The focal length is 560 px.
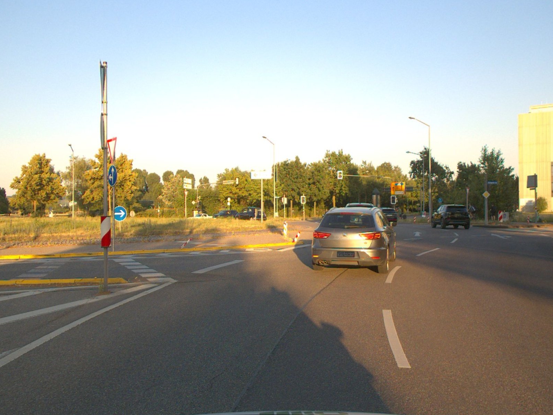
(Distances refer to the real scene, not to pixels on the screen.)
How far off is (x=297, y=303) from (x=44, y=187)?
75.9m

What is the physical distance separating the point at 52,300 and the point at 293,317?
3728mm

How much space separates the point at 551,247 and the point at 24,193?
7149 cm

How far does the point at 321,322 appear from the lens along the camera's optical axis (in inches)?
285

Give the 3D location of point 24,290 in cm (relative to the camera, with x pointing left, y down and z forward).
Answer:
(423, 133, 937)

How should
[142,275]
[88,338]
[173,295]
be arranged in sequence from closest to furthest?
[88,338]
[173,295]
[142,275]

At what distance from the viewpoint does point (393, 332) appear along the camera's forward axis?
6781 millimetres

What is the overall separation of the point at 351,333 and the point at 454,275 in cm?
633

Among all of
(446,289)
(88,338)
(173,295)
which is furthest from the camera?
(446,289)

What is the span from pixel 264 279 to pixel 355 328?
184 inches

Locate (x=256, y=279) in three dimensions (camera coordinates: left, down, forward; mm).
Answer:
(405, 1378, 11131)

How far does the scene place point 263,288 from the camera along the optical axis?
10.1m

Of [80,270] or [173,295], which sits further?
[80,270]

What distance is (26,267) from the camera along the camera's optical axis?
40.7 ft

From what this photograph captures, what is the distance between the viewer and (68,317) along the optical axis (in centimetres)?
733

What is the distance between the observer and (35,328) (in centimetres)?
666

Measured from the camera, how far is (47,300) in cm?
845

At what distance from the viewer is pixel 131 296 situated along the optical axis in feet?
29.4

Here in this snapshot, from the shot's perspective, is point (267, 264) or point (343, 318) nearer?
point (343, 318)

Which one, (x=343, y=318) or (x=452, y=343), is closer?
(x=452, y=343)

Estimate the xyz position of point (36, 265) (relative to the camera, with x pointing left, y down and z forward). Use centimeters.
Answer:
(557, 128, 1294)

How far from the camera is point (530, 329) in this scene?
7.10m

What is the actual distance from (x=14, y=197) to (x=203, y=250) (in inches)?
2709
